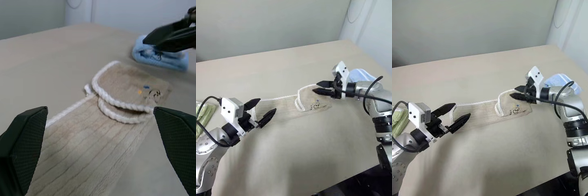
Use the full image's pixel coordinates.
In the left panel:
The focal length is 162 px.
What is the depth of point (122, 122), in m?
0.221
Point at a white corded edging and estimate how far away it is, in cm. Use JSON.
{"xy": [112, 100], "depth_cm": 24.4}
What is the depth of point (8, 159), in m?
0.057
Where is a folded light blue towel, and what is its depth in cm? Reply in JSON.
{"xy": [159, 56], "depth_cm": 37.7}
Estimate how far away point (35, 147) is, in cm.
8.0
